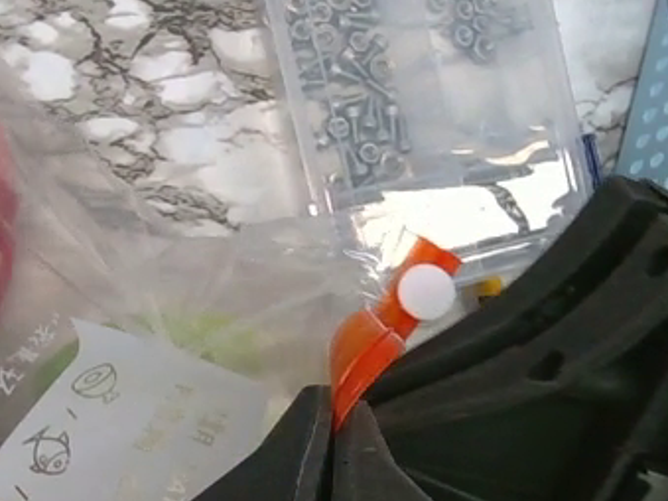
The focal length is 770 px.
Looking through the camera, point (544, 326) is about 18.5 centimetres away.
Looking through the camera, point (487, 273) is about 37.1 centimetres away.
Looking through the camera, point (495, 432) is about 17.6 centimetres away.
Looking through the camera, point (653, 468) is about 16.4 centimetres away.
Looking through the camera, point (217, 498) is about 9.0 centimetres away.
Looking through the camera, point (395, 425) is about 17.7 centimetres away.
